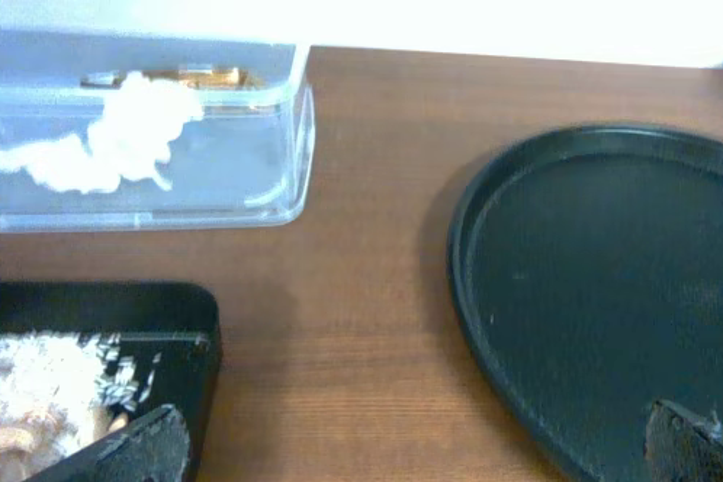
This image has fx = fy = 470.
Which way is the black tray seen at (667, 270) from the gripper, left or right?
right

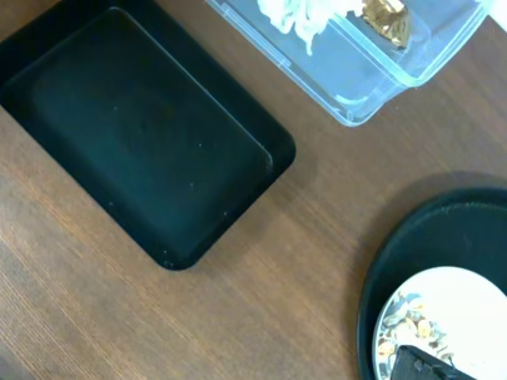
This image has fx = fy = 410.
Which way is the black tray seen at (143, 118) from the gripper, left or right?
left

